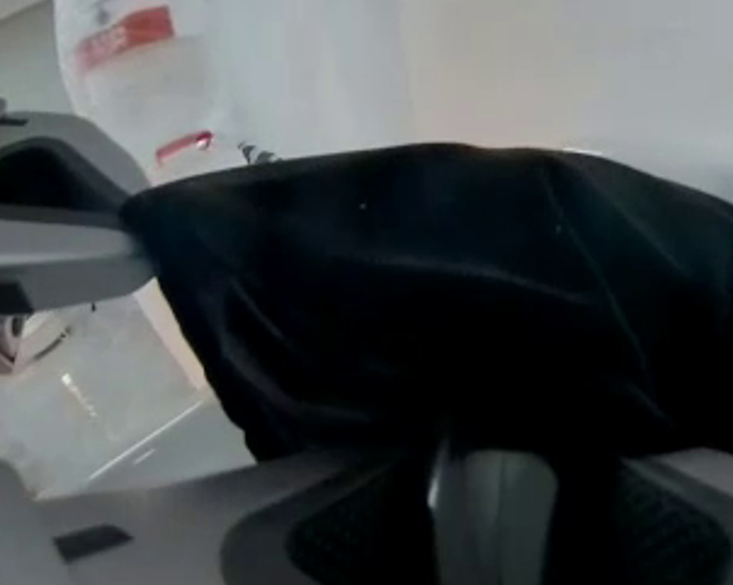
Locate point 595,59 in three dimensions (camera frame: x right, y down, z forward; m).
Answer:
(0.190, -0.210, 0.241)

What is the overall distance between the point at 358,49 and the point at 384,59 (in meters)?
0.10

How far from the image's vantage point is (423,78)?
48.5cm

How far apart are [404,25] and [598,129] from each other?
357mm

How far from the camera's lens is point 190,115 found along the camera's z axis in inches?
25.01

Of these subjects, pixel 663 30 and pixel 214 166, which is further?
pixel 214 166

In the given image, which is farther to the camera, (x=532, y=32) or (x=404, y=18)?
(x=404, y=18)

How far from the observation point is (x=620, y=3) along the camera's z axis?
7.64 inches

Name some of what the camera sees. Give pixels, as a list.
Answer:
- hair dryer (484,569)

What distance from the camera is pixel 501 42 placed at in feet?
1.08

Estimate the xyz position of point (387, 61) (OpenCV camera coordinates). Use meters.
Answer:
(0.013, -0.376, 0.547)

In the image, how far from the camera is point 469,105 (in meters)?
0.42

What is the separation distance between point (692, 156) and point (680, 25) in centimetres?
10.8

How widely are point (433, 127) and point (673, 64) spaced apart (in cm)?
36.7

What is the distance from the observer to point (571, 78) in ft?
0.90

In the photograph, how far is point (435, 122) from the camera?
19.91 inches

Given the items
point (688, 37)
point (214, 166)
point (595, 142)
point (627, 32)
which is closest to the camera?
point (688, 37)

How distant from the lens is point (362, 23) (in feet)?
1.84
